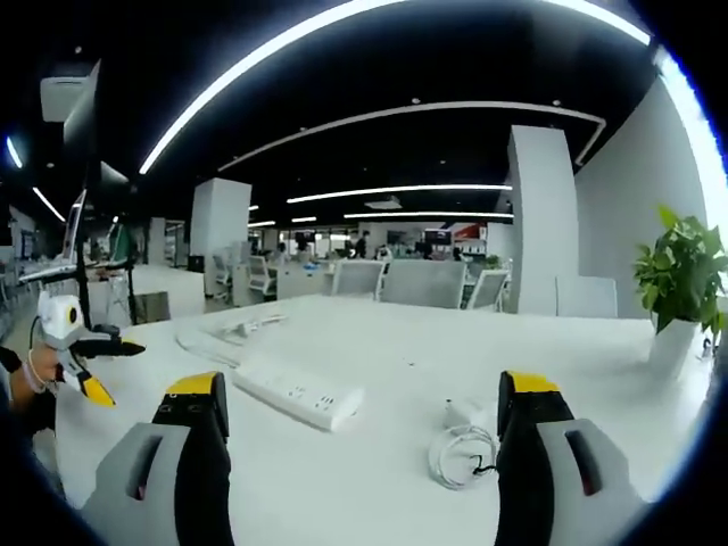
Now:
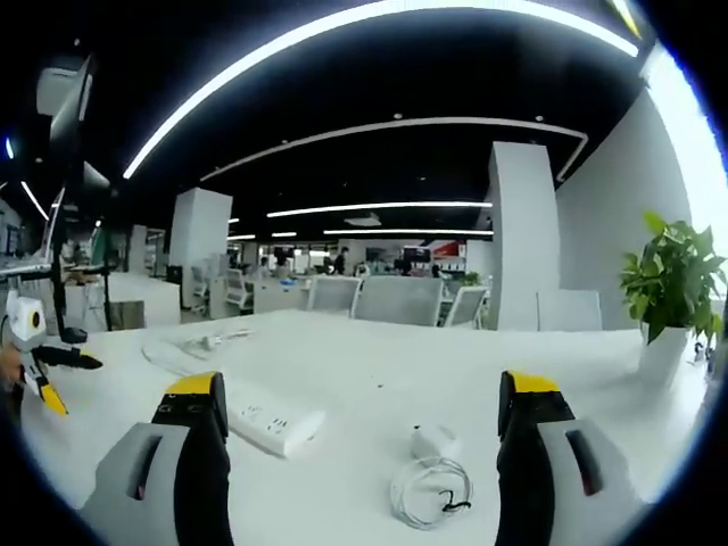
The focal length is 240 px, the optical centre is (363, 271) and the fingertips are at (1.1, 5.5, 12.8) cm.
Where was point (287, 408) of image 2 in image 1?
[330, 387]
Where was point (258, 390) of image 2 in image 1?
[299, 372]
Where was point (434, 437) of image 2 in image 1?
[464, 409]
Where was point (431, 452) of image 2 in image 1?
[461, 421]
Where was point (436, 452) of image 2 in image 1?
[466, 421]
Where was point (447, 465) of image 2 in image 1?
[476, 433]
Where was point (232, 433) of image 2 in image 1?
[279, 413]
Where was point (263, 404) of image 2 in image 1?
[306, 385]
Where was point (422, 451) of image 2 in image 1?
[453, 421]
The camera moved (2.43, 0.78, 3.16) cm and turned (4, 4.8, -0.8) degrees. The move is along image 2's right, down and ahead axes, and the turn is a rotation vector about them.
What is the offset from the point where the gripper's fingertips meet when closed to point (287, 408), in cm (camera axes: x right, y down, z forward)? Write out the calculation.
Match in image 1: (330, 387)
Lens distortion: too large to triangulate
Depth by eye ≈ 26.1 cm
Right of the camera ≈ -9.7 cm
Down from the camera ≈ 17.8 cm
Offset = (right, down, depth) - fingertips = (-9.7, 17.8, 26.1) - (1.1, 5.5, 12.8) = (-10.8, 12.3, 13.3) cm
Between the fingers? no
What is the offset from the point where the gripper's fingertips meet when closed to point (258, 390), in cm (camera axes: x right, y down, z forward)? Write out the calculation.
Match in image 1: (299, 372)
Lens distortion: too large to triangulate
Depth by eye ≈ 29.8 cm
Right of the camera ≈ -15.4 cm
Down from the camera ≈ 17.7 cm
Offset = (right, down, depth) - fingertips = (-15.4, 17.7, 29.8) - (1.1, 5.5, 12.8) = (-16.5, 12.2, 17.0) cm
Between the fingers? no
